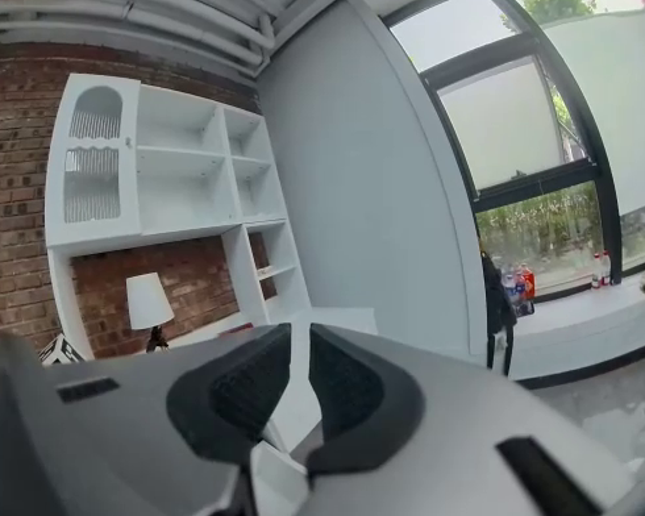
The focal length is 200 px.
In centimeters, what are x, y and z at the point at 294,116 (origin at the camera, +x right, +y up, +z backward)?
(-18.5, 100.2, -118.2)

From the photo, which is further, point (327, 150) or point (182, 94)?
point (327, 150)

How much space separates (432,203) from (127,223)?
1.258 metres

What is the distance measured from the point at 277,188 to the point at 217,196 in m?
0.325

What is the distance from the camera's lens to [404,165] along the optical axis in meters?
0.931

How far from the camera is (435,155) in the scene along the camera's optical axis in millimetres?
845

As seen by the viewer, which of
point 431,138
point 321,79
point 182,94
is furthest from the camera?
point 321,79

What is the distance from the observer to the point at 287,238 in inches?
41.91

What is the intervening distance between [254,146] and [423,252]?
44.78 inches

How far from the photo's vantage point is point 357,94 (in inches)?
36.73

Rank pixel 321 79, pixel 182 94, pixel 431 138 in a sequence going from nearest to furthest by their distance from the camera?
pixel 182 94
pixel 431 138
pixel 321 79

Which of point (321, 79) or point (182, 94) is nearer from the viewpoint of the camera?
point (182, 94)

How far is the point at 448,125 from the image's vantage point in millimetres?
969

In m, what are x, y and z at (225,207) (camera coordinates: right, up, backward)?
(-0.452, 0.230, -0.838)

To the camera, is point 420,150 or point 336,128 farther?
point 336,128

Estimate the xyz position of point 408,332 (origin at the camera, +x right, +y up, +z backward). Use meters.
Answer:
(0.505, -0.442, -1.126)

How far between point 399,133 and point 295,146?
70.0 cm

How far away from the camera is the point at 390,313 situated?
116.1 centimetres

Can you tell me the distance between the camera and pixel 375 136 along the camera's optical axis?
95.9 centimetres

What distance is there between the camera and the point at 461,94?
2.981 feet

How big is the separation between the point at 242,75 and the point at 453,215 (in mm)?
1950

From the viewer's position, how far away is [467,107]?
924 mm

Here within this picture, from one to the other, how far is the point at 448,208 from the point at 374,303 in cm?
66.6
